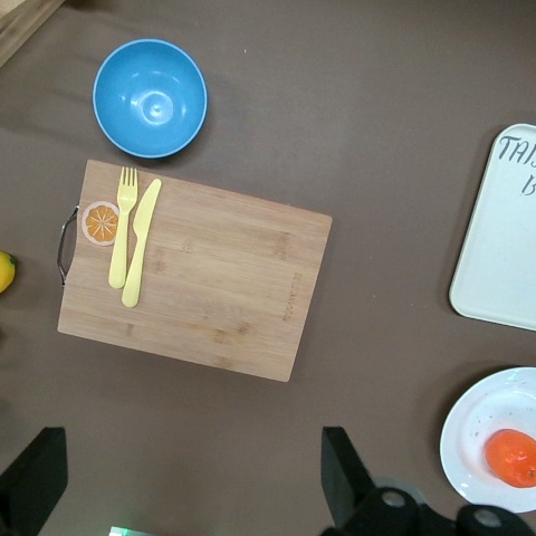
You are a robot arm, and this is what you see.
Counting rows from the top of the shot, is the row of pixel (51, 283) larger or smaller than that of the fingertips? The row number is smaller for pixel (51, 283).
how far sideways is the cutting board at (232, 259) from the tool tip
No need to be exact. Right: 1 inch.
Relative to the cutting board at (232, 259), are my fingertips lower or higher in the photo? In the photo, the fingertips appear lower than the cutting board at (232, 259).
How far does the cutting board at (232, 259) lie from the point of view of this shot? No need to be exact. About 23 inches.
